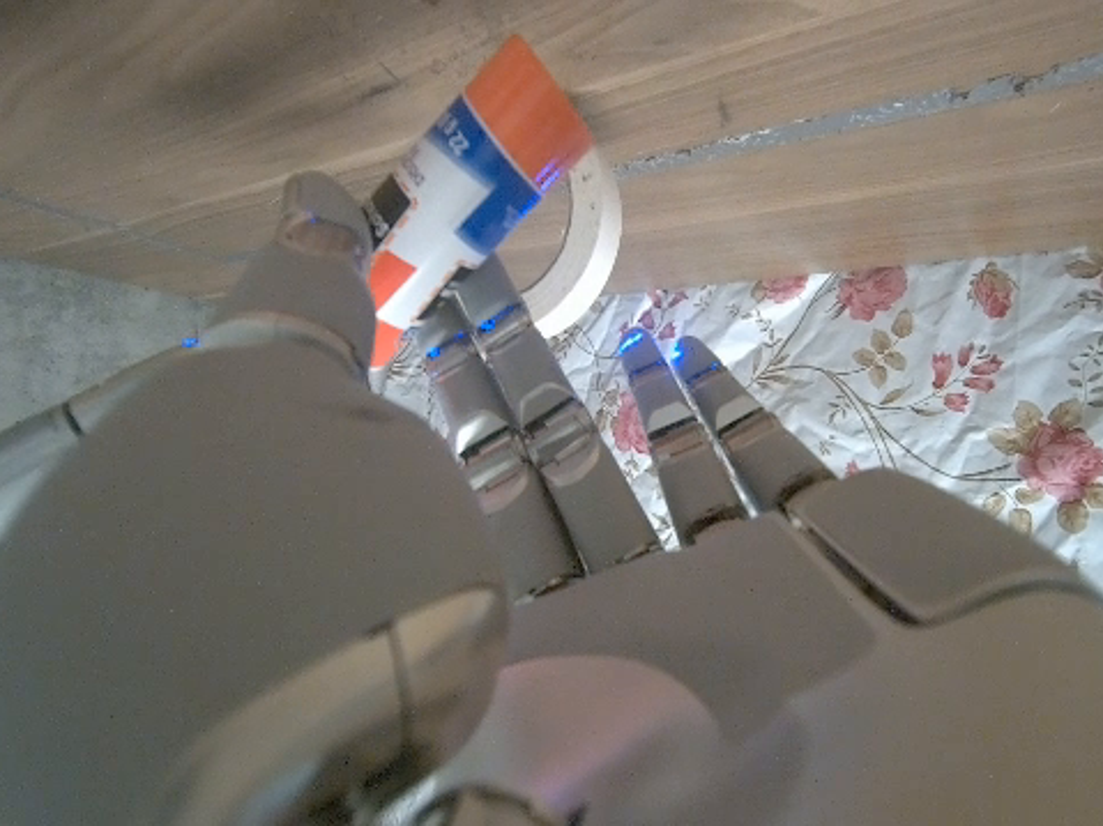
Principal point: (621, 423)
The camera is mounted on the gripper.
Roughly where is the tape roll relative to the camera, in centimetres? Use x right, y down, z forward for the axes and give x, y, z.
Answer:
(-3.1, -5.7, 25.4)
